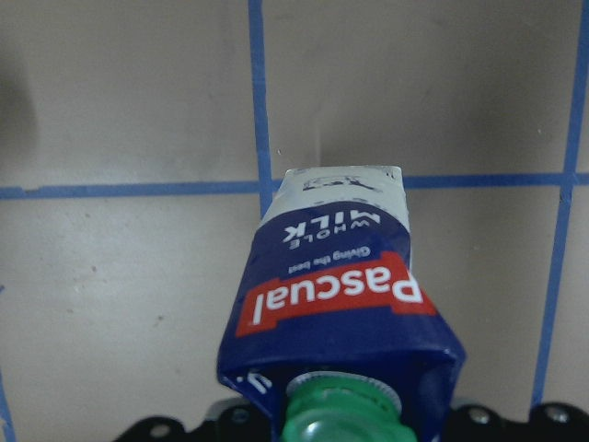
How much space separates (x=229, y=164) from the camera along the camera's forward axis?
1.080 feet

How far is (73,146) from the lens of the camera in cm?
32.5

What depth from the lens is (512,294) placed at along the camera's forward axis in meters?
0.36

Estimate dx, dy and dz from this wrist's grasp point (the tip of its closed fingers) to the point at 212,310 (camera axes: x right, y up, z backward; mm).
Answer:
(-83, -18, -201)

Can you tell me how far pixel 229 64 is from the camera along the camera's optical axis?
12.22 inches

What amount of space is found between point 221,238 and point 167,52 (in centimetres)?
14.4

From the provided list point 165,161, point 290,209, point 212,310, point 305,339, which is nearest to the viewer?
point 305,339

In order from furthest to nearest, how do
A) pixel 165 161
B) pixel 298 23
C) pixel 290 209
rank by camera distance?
1. pixel 165 161
2. pixel 298 23
3. pixel 290 209

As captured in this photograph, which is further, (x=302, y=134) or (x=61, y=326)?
(x=61, y=326)

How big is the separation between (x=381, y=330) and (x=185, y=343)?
0.965ft

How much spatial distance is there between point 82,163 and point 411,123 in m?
0.25

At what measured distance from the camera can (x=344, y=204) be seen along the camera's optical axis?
17.1 centimetres

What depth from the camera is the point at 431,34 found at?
30.6 cm

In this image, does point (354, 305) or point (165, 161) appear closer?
point (354, 305)

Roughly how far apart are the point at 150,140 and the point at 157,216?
60 millimetres

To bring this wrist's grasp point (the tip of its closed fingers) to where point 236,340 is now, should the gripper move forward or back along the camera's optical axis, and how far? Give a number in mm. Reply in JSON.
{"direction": "back", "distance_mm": 34}

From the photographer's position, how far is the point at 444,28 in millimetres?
305

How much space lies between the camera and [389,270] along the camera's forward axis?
0.13 m

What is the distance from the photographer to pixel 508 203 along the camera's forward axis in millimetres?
338

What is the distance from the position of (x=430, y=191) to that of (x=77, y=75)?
278 millimetres

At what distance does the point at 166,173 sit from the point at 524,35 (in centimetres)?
28.2

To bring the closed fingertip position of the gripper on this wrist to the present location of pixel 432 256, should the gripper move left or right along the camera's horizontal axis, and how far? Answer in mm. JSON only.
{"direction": "right", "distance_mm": 99}

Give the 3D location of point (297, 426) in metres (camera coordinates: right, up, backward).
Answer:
(0.000, -0.052, -0.109)

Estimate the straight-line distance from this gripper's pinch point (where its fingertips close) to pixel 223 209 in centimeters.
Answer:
20.3

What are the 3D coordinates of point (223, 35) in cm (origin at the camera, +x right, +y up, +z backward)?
(-5.2, 13.2, -30.5)

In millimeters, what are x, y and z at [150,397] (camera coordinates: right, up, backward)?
(-131, -158, -383)

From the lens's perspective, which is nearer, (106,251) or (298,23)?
(298,23)
